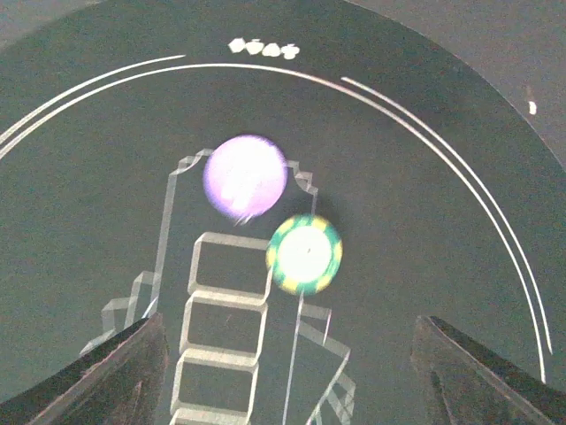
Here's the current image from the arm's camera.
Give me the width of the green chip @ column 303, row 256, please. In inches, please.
Approximately 1.6 in.
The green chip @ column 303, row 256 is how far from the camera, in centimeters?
Approximately 18.5 cm.
